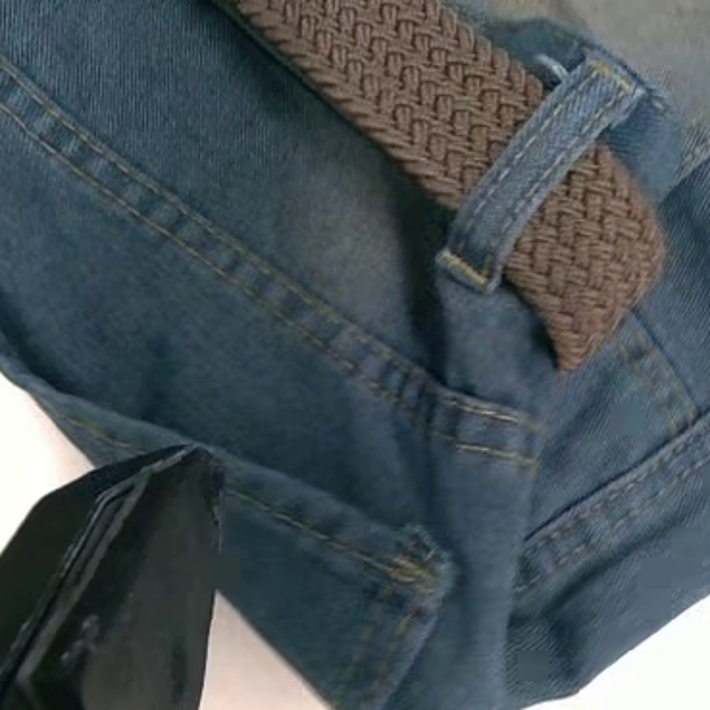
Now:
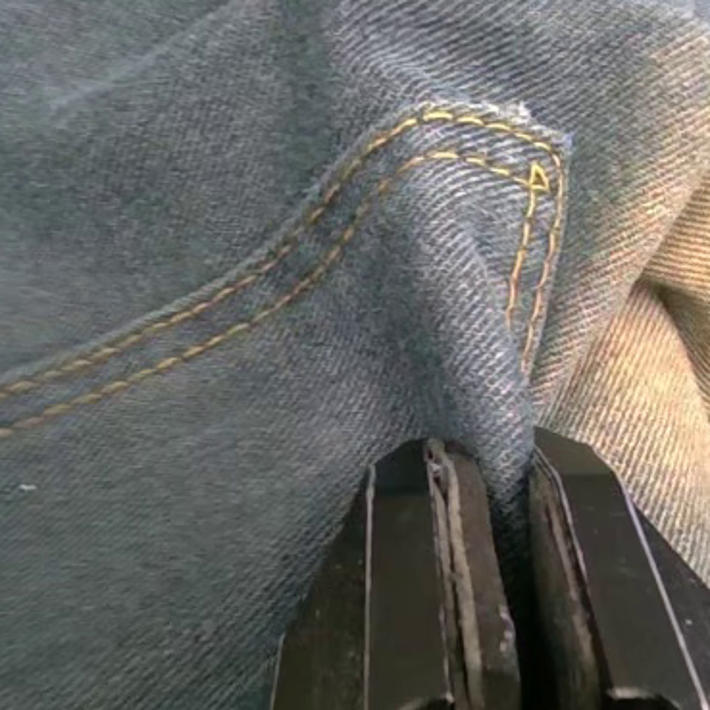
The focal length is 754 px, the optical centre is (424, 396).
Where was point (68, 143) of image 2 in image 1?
out of view
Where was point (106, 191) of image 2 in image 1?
out of view
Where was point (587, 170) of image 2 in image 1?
out of view
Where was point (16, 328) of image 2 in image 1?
out of view
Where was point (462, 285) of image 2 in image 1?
out of view
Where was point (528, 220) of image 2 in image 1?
out of view
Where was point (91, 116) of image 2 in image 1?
out of view
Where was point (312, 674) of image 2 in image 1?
on the gripper
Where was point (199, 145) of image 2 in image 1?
out of view
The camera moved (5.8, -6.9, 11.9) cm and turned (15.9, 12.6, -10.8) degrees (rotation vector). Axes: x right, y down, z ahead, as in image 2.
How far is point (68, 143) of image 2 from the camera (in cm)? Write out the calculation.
In image 1: out of view, so can't triangulate
Depth by eye ~ 11.2 cm
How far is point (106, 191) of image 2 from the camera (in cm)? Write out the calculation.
In image 1: out of view, so can't triangulate
Depth by eye ~ 11.0 cm
